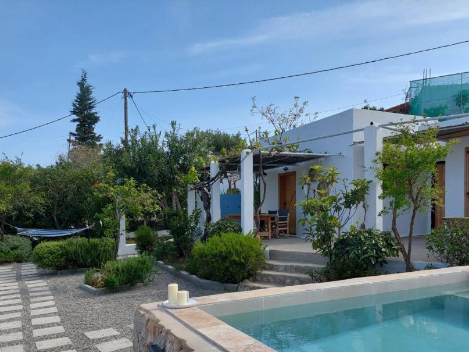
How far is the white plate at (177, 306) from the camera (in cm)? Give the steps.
Edge pixels: (161, 305), (197, 302)
Actual size ≈ 33.6 cm
Apparent size = sqrt((197 - 161)^2 + (305 - 302)^2) = 36 px
Focal length ≈ 420 px
Depth = focal length * actual size / apparent size = 420 * 33.6 / 36 = 392.0 cm
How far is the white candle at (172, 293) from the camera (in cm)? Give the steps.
Edge pixels: (172, 283), (172, 304)
Actual size ≈ 19.4 cm
Apparent size = 304 - 283 = 21 px
Depth = focal length * actual size / apparent size = 420 * 19.4 / 21 = 388.0 cm
